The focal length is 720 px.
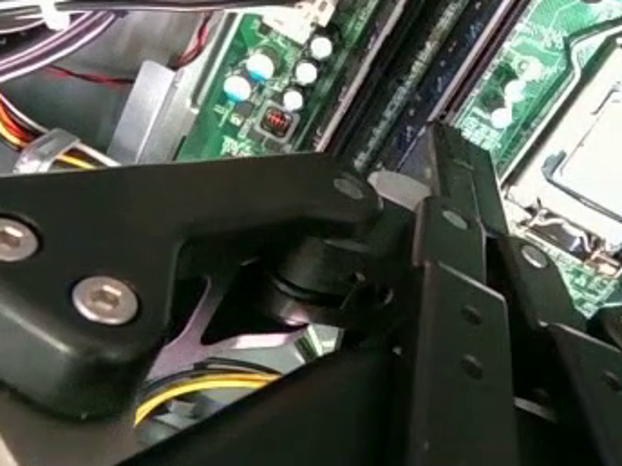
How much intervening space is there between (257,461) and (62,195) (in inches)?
1.57

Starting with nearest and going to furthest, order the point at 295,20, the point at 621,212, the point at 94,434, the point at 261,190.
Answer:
the point at 94,434
the point at 261,190
the point at 295,20
the point at 621,212

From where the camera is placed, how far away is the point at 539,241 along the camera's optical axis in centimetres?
22.6

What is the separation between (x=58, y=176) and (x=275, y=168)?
0.034 m

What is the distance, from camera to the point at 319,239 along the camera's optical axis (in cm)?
11.1

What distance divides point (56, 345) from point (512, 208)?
175 millimetres

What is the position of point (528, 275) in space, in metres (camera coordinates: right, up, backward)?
(0.038, -0.007, -0.122)

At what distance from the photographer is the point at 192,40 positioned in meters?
0.223

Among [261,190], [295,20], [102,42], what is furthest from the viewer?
[102,42]

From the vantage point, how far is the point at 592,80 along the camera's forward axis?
7.73 inches

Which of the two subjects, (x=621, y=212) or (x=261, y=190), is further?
(x=621, y=212)

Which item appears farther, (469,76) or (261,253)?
(469,76)

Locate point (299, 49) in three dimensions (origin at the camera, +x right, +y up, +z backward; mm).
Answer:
(-3, 53, -208)

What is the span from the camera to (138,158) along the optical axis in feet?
0.789

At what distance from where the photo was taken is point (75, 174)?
93mm

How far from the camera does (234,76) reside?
209 mm

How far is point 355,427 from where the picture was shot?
0.259 ft

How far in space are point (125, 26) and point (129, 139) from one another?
36 mm

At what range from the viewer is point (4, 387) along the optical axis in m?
0.076

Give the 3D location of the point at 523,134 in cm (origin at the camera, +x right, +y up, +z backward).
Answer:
(6.5, 3.0, -21.2)

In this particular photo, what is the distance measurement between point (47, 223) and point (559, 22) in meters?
0.159

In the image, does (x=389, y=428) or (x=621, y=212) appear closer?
(x=389, y=428)
